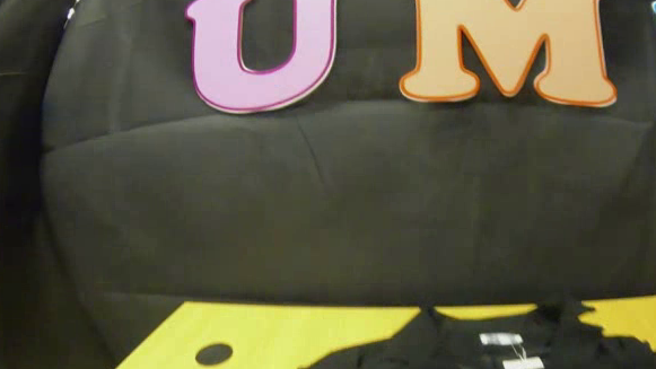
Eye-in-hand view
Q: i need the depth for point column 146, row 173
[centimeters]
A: 57.6 centimeters
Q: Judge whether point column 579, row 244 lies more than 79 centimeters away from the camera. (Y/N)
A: N
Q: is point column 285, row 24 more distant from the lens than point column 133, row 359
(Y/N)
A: Y
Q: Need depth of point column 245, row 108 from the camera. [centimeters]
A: 53.1 centimeters
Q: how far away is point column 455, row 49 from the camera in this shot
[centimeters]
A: 44.7 centimeters
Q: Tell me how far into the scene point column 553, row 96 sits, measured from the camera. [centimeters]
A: 42.5 centimeters
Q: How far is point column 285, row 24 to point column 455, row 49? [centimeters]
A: 25.7 centimeters
